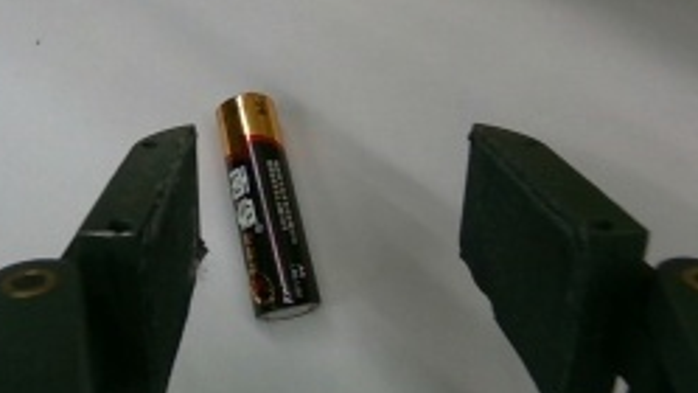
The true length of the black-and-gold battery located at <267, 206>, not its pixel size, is 4.9 cm.
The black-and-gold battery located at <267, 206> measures 1.2 cm across.
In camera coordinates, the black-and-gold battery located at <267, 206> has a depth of 12.7 cm.
